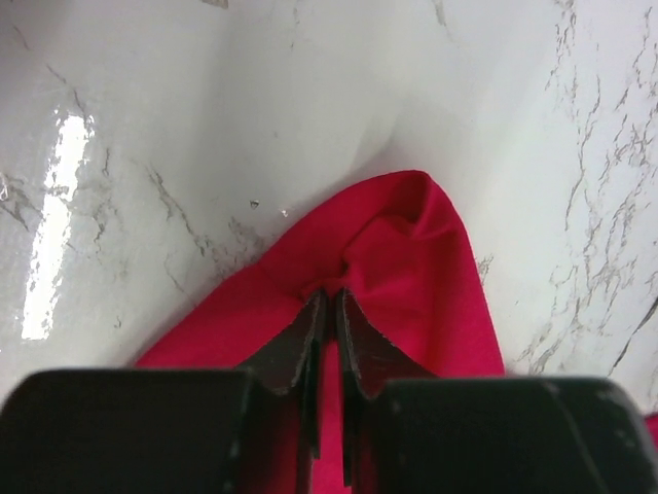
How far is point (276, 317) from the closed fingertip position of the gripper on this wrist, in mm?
21

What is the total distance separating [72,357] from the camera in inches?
5.34

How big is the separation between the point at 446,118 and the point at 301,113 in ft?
0.188

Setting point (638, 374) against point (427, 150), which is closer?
point (427, 150)

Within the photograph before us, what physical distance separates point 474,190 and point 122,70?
135mm

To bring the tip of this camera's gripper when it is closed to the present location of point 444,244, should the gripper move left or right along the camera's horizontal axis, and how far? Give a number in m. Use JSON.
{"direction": "right", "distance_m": 0.045}

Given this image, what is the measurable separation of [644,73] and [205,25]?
0.621 ft

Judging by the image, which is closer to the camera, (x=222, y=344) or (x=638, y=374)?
(x=222, y=344)

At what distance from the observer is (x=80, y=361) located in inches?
5.40

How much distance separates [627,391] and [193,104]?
335mm

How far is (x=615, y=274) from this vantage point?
228 millimetres

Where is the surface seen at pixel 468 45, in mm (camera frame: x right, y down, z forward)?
(48, -74, 145)

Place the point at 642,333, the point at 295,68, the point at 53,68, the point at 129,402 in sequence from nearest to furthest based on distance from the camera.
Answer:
1. the point at 129,402
2. the point at 53,68
3. the point at 295,68
4. the point at 642,333

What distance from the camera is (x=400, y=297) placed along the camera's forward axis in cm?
16.6

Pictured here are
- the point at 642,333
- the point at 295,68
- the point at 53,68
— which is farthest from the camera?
the point at 642,333

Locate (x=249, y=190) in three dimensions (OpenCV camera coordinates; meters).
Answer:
(-0.029, -0.019, 0.136)

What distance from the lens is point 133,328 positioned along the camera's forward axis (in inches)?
5.50

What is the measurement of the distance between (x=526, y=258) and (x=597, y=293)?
0.068 m

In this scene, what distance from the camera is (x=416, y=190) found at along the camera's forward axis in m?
0.150

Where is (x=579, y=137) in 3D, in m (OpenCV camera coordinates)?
(0.110, -0.050, 0.180)

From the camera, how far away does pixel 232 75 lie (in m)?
0.121

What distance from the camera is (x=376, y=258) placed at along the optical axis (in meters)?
0.156

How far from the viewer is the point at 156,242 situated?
5.18 inches

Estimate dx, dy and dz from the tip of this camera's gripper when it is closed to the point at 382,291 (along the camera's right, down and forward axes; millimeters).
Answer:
(21, -1, 11)

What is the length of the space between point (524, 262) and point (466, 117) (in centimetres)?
8.3

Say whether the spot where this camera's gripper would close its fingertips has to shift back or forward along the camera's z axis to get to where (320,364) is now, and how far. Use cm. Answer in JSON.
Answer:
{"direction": "back", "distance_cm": 6.8}

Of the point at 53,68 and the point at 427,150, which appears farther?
the point at 427,150
